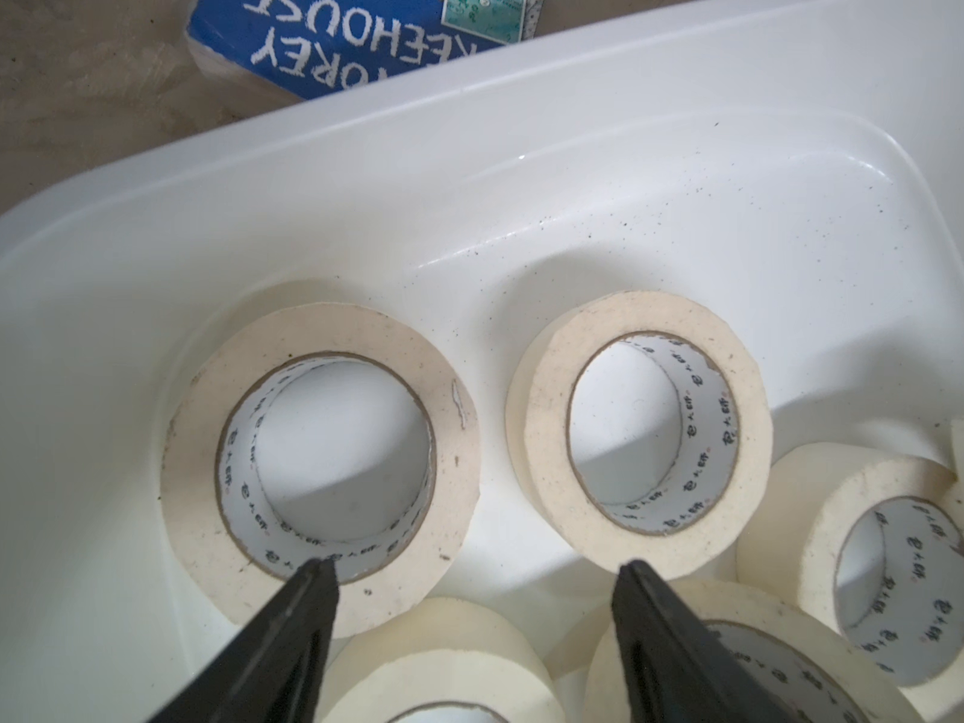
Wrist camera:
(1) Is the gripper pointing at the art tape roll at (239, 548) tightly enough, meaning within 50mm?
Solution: no
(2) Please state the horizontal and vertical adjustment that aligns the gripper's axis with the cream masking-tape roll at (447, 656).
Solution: You'd move 1.4cm left and 7.4cm down.
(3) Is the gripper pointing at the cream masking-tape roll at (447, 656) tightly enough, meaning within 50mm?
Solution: no
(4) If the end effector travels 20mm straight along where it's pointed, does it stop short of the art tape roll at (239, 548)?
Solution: yes
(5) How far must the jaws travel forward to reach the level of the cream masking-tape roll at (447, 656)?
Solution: 2.4cm or so.
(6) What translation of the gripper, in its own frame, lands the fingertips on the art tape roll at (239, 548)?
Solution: It's 8.8cm left, 3.5cm down and 3.7cm forward in the gripper's frame.
